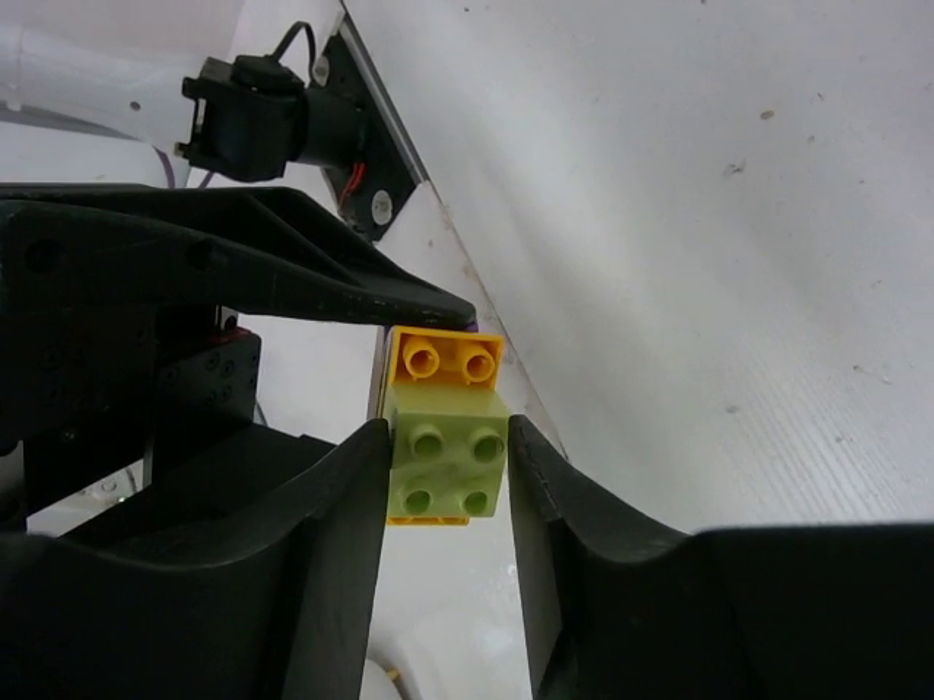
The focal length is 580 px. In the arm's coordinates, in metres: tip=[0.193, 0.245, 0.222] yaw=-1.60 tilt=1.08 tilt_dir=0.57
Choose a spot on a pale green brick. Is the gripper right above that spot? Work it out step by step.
Pale green brick: at (447, 463)
Spot straight below the gripper: (449, 428)
Gap right in the picture ~ 0.002 m
Gap up in the picture ~ -0.008 m
Picture right, in the arm's axes = (cos(yaw), sin(yaw)) = (cos(-1.60), sin(-1.60)) = (-0.029, -1.000)
Picture up, in the arm's axes = (-sin(yaw), cos(yaw)) = (1.000, -0.029)
Move = gap right * picture right + gap up * picture up = 0.002 * (-0.029, -1.000) + (-0.008) * (1.000, -0.029) = (-0.008, -0.002) m
Target = tip + move = (0.193, 0.245) + (-0.008, -0.002) = (0.185, 0.243) m
Length of the move = sqrt((-0.008)**2 + (-0.002)**2) = 0.008 m
Lined up (within 0.02 m)? 0.008 < 0.02, so yes
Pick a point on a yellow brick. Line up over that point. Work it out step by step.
Yellow brick: at (444, 356)
Spot straight below the gripper: (449, 428)
Gap right in the picture ~ -0.016 m
Gap up in the picture ~ 0.018 m
Picture right, in the arm's axes = (cos(yaw), sin(yaw)) = (cos(-1.60), sin(-1.60)) = (-0.029, -1.000)
Picture up, in the arm's axes = (-sin(yaw), cos(yaw)) = (1.000, -0.029)
Move = gap right * picture right + gap up * picture up = -0.016 * (-0.029, -1.000) + 0.018 * (1.000, -0.029) = (0.018, 0.015) m
Target = tip + move = (0.193, 0.245) + (0.018, 0.015) = (0.211, 0.260) m
Length of the move = sqrt(0.018**2 + 0.015**2) = 0.023 m
Already lined up (within 0.02 m)? 0.023 >= 0.02, so no
